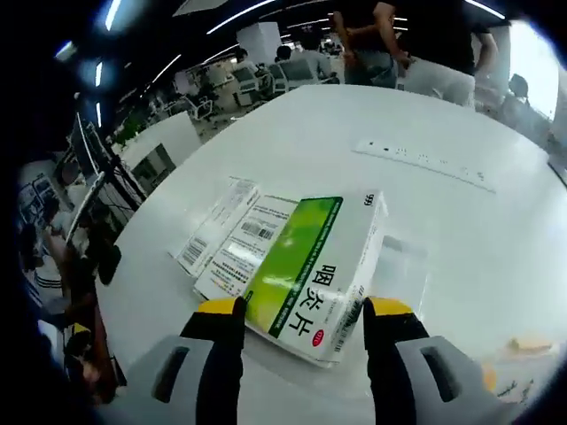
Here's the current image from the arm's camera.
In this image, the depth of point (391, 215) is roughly twenty-two centimetres.
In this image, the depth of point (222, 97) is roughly three hundred thirty-five centimetres.
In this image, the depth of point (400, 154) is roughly thirty centimetres.
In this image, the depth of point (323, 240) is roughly thirteen centimetres.
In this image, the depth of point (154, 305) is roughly nineteen centimetres.
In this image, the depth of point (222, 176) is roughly thirty-five centimetres.
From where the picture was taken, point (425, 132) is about thirty-four centimetres away.
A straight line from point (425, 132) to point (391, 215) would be twenty-nine centimetres long.
